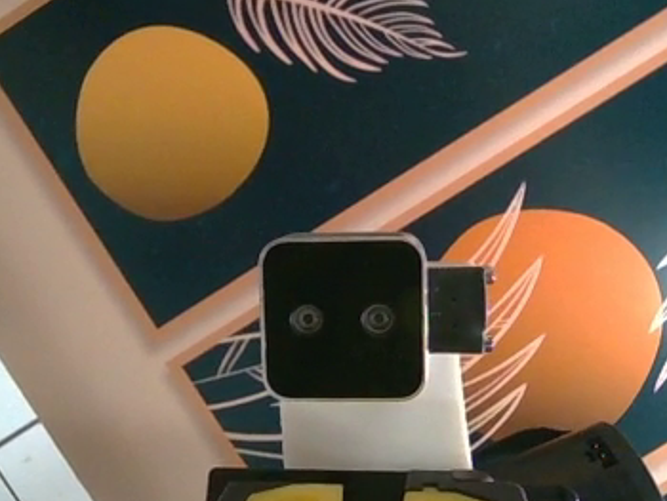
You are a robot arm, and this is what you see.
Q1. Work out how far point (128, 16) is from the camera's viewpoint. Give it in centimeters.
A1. Approx. 70.6 cm.

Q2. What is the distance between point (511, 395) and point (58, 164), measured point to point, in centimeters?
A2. Approx. 47.9 cm.

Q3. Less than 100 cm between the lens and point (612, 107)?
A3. Yep.

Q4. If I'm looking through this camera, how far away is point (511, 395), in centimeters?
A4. Approx. 70.8 cm.

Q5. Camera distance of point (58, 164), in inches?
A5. Approx. 28.1 in.

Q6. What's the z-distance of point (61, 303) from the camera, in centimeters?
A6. Approx. 71.6 cm.

